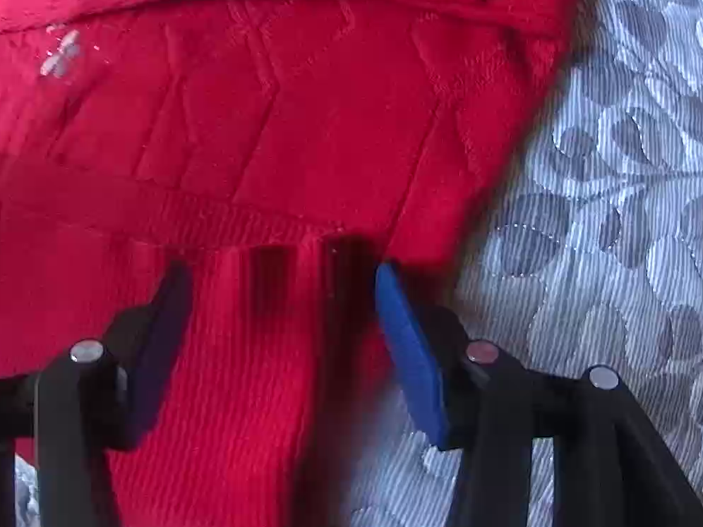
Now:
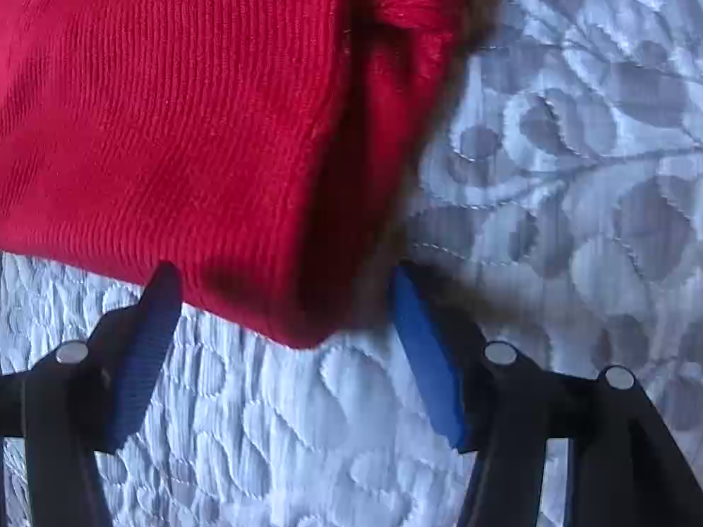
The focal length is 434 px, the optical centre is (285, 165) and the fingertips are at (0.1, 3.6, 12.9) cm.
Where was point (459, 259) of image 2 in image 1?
[555, 244]
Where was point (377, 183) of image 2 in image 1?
[486, 166]
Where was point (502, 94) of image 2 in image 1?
[598, 105]
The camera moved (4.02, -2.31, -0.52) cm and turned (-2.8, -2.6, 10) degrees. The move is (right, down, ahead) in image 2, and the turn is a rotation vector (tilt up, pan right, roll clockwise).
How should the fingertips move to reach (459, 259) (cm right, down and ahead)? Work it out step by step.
Same point in image 1: (555, 244)
Lens distortion: too large to triangulate
Depth: about 11.3 cm
Right of the camera: about 4.9 cm
Down from the camera: about 2.7 cm
From the fingertips = (right, down, depth) - fingertips = (4.9, 2.7, 11.3) - (0.1, 3.6, 12.9) = (4.8, -0.9, -1.6) cm
Is that point where the fingertips would close? maybe
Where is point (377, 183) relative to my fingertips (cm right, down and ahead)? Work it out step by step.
Same point in image 1: (486, 166)
Lens distortion: too large to triangulate
Depth: about 12.5 cm
Right of the camera = (x - centre x) * depth / focal length = (377 - 285) * 12.5 / 434 = 2.6 cm
Down from the camera = (y - centre y) * depth / focal length = (183 - 165) * 12.5 / 434 = 0.5 cm
From the fingertips = (right, down, depth) - fingertips = (2.6, 0.5, 12.5) - (0.1, 3.6, 12.9) = (2.5, -3.1, -0.4) cm
Is that point where the fingertips would close? no
